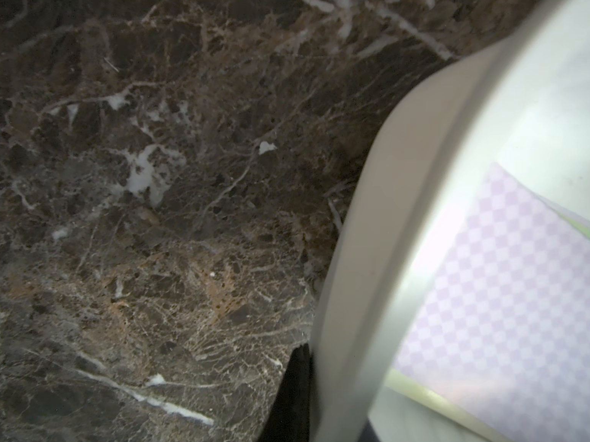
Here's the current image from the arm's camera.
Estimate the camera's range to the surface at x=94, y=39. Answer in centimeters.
About 12.3 centimeters.
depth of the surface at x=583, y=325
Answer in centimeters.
About 12.6 centimeters.
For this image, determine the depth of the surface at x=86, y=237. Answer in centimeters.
About 14.4 centimeters.
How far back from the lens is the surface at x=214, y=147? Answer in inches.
About 5.1 inches.
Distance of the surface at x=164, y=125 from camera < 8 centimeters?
Nope.
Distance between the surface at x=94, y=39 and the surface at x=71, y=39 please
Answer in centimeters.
About 1.1 centimeters.
